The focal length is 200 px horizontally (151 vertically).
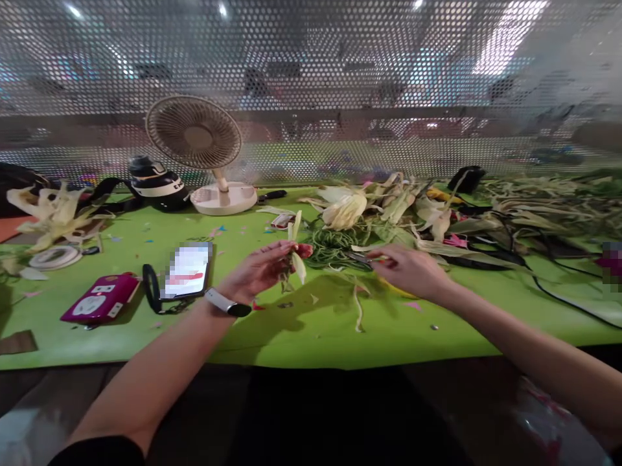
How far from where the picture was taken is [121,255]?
1.465 feet

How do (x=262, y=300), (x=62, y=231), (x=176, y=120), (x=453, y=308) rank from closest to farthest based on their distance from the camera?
1. (x=453, y=308)
2. (x=262, y=300)
3. (x=176, y=120)
4. (x=62, y=231)

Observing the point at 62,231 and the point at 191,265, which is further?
the point at 62,231

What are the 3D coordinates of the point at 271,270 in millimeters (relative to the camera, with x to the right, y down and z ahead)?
(-62, 77, 314)

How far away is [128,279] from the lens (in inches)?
14.72

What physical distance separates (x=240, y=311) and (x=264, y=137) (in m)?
1.400

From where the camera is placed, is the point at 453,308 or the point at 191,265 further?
the point at 191,265

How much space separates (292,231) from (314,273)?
16.7 cm

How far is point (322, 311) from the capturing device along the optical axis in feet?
1.121

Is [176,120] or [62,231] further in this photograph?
[62,231]

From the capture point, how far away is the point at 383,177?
2.481 feet

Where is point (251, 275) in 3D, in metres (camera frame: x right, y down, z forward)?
(-0.084, 0.079, 0.282)

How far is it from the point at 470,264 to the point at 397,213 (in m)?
0.208

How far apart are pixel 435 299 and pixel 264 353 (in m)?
0.254

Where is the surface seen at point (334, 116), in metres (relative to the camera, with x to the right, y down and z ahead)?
(0.059, -0.390, 0.514)

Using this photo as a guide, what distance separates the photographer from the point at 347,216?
47.1cm

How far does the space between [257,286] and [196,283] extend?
0.171m

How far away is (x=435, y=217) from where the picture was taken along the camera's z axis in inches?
20.17

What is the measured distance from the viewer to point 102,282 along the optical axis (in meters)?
0.357

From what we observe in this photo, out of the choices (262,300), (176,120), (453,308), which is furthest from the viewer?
(176,120)

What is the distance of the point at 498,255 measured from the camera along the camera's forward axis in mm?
456

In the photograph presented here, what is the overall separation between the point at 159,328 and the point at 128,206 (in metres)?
0.500

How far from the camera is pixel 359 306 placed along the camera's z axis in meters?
0.348
